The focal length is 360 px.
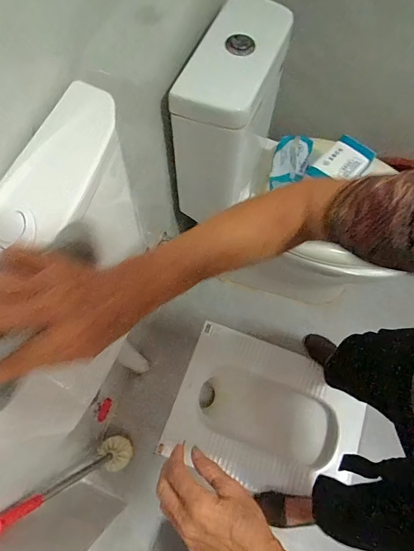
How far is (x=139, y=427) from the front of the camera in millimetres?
1088

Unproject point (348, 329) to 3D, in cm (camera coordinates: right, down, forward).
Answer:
(49.0, 18.6, 125.0)

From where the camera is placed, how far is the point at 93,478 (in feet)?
3.359

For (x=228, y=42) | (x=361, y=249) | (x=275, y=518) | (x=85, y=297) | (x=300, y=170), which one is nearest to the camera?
(x=85, y=297)

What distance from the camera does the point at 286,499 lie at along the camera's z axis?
1.022 metres

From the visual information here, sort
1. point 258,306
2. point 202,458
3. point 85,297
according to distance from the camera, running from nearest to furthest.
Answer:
point 85,297 < point 202,458 < point 258,306

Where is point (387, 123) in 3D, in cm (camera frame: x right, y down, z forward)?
(51.2, -43.1, 101.6)

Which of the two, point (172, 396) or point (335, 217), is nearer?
point (335, 217)

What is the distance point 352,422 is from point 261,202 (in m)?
1.019

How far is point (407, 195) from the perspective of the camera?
256mm

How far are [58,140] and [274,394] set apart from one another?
39.73 inches

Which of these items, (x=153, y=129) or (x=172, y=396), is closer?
(x=153, y=129)

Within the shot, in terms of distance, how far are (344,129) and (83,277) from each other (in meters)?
1.014

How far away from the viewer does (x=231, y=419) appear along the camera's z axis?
1144mm

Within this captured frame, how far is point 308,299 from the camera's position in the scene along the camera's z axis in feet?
4.116

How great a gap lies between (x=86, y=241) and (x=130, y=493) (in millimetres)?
988

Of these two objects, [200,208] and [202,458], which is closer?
[202,458]

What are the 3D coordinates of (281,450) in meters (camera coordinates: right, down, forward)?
(0.227, 0.535, 1.107)

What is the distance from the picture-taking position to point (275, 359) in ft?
3.943

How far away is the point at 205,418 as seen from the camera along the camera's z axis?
113.7cm

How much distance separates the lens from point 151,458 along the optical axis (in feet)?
3.553

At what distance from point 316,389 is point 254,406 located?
20.8 centimetres

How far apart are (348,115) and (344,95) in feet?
0.309
